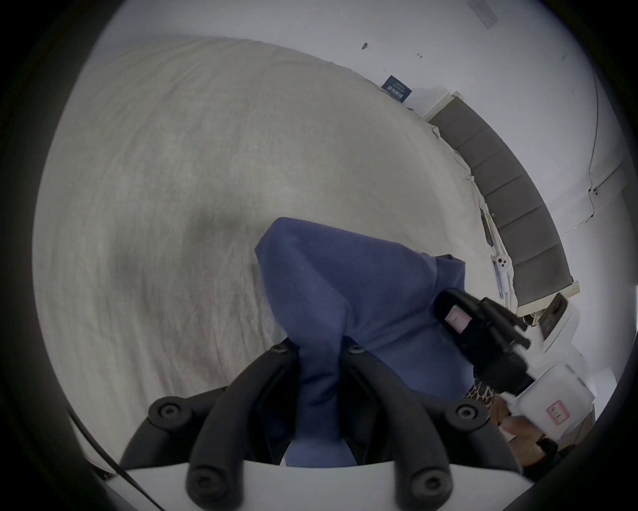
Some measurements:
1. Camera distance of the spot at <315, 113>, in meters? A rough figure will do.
about 0.23 m
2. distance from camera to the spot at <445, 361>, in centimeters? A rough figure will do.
about 14 cm
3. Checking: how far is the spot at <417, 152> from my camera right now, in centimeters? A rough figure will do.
about 39 cm
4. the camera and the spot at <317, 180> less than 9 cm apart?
no
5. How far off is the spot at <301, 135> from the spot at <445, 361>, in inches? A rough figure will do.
about 11 in
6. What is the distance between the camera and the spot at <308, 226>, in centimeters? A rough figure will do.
about 12 cm
